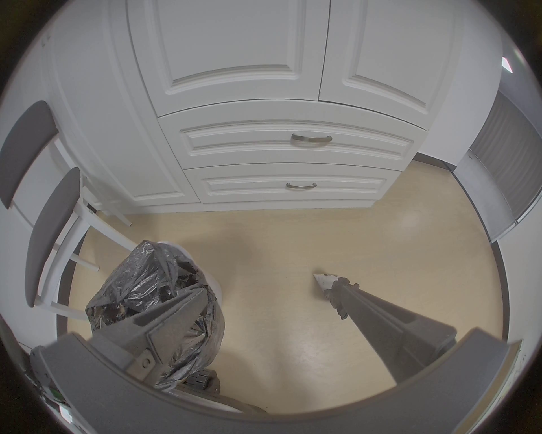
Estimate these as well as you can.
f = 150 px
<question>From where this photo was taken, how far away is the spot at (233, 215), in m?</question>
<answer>0.64</answer>
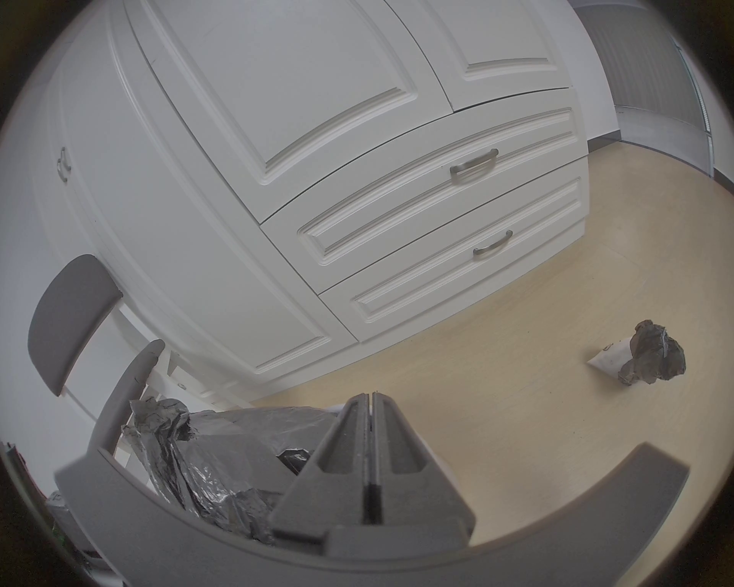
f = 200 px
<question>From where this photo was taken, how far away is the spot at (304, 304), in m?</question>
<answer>0.43</answer>
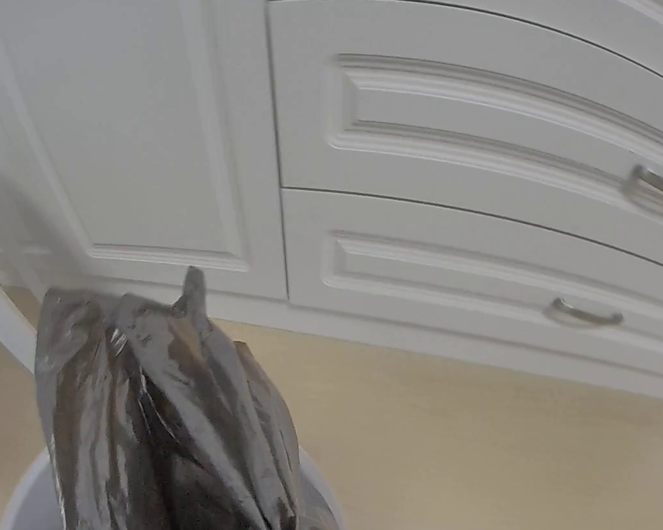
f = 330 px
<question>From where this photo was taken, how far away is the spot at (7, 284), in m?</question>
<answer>0.61</answer>
